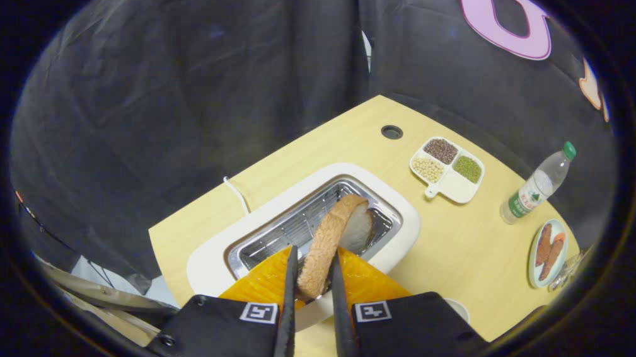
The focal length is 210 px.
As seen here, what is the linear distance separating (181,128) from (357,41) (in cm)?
64.3

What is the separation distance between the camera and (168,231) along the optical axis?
0.327m

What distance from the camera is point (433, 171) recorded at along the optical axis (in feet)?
1.171

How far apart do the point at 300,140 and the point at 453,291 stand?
478 millimetres

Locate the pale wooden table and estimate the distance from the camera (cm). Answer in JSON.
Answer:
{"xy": [462, 243], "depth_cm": 27.7}

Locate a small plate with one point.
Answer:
(548, 252)

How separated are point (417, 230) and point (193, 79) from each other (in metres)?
0.604

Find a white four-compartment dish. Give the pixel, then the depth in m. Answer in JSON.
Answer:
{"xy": [452, 169], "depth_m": 0.356}

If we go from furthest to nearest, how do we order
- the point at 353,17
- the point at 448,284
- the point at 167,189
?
the point at 167,189 > the point at 353,17 > the point at 448,284

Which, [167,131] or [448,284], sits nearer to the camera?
[448,284]

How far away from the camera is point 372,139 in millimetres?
459

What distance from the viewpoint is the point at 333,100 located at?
68.9 cm

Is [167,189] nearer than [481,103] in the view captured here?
No

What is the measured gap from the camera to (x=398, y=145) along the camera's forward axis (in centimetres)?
43.8

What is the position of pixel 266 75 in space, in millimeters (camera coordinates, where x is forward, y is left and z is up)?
(531, 153, 349)

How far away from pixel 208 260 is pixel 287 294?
0.318 ft

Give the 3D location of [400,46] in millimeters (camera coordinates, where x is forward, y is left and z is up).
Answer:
(463, -251, 452)

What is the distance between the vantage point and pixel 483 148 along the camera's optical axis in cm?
49.0

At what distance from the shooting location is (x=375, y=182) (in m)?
0.180

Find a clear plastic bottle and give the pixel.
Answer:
[536,186]

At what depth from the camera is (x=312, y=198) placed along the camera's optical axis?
0.596 ft
